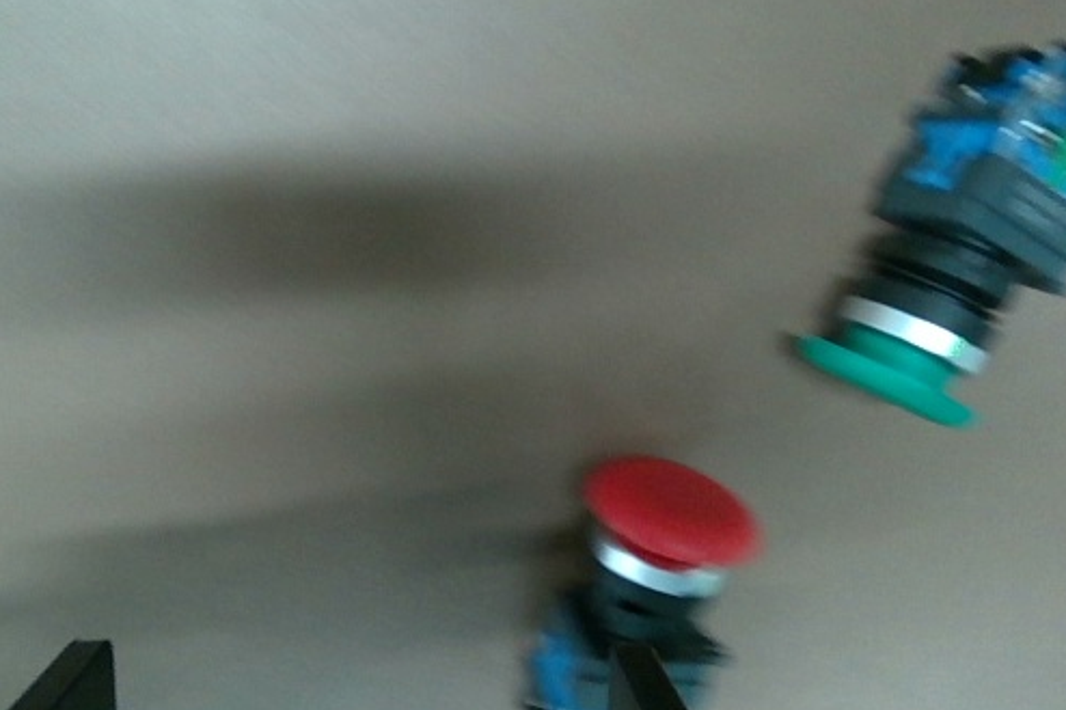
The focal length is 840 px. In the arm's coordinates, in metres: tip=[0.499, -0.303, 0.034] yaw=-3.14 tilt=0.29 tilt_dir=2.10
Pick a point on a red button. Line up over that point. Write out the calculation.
Red button: pixel (672, 514)
Going straight down, the gripper lands at: (348, 548)
Offset right in the picture ≈ 0.073 m
Offset up in the picture ≈ 0.013 m
Picture right, in the arm's axes = (cos(yaw), sin(yaw)) = (cos(-3.14), sin(-3.14)) = (-1.000, -0.002)
Picture up, in the arm's axes = (-sin(yaw), cos(yaw)) = (0.002, -1.000)
Move = offset right · picture right + offset up · picture up = 0.073 · (-1.000, -0.002) + 0.013 · (0.002, -1.000) = (-0.073, -0.013) m
Target = tip + move = (0.499, -0.303) + (-0.073, -0.013) = (0.426, -0.316) m
Length of the move = √((-0.073)² + (-0.013)²) = 0.074 m
Lined up to begin with (within 0.02 m)? 0.074 ≥ 0.02, so no
